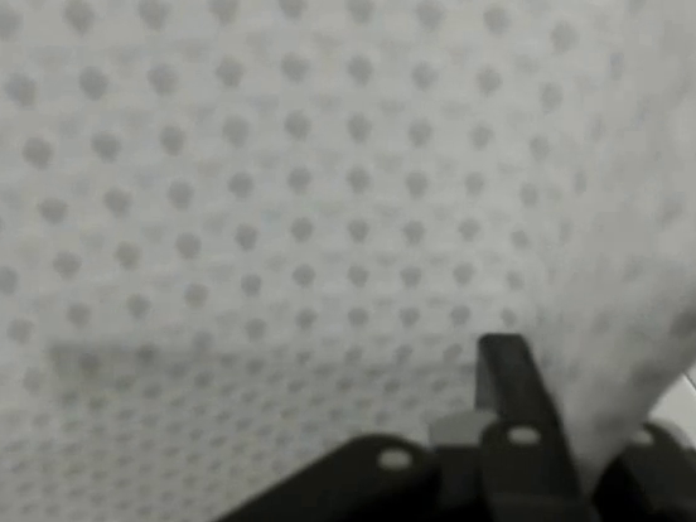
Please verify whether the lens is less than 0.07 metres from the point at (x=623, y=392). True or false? false
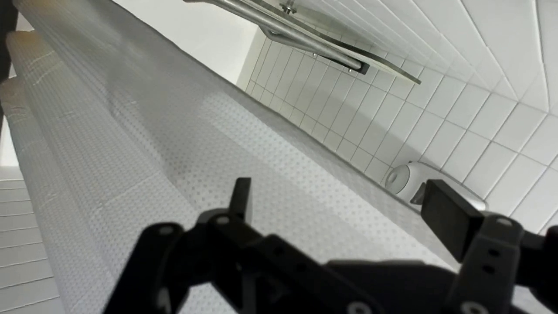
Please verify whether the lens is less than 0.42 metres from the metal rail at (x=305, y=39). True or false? false
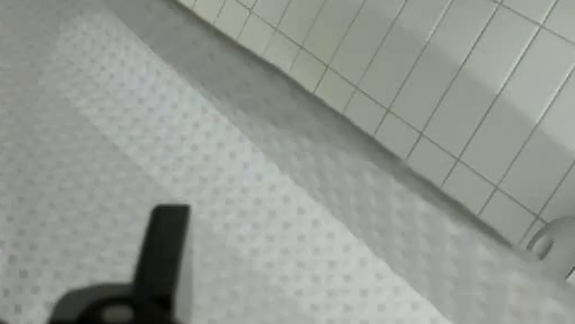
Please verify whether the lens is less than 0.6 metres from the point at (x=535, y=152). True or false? false
